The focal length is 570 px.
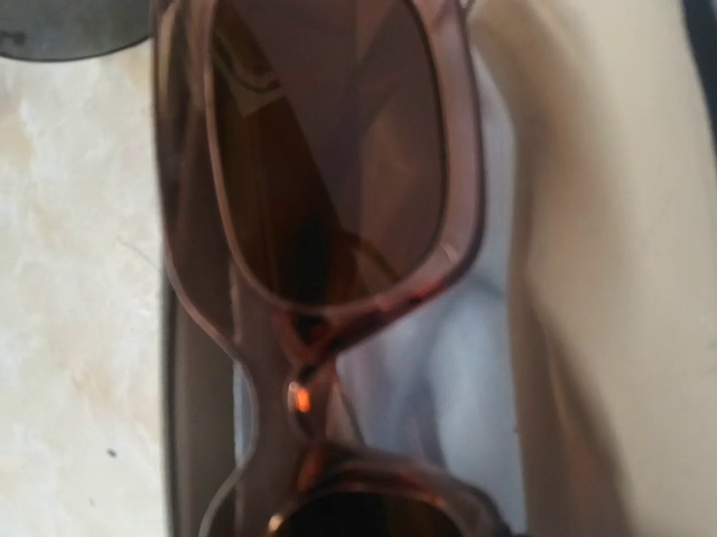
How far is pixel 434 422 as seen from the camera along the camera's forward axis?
0.379 feet

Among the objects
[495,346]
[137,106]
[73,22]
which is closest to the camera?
[495,346]

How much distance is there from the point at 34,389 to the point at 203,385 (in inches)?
2.53

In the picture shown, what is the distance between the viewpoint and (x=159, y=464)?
0.14m

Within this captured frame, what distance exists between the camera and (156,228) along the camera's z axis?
152 mm

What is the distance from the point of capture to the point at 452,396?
11.6cm

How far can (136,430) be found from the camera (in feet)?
0.48

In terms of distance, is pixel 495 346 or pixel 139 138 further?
pixel 139 138

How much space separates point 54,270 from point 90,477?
62 millimetres

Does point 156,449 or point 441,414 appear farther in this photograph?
point 156,449

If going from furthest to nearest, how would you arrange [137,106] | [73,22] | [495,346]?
[137,106] → [73,22] → [495,346]

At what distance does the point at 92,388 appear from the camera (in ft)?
0.50

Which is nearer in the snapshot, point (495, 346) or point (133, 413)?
point (495, 346)

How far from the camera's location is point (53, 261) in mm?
161

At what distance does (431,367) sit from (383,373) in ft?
0.03

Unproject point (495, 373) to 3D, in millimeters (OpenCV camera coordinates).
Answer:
(29, 21, 115)

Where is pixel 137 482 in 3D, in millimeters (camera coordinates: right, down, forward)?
(-59, 58, 145)

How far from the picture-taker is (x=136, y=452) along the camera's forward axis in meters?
0.15

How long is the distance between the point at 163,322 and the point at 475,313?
0.272ft

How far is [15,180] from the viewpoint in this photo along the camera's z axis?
0.17 meters

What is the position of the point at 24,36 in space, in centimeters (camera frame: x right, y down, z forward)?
(-8.9, -6.3, 13.5)

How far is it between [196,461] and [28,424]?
0.06m
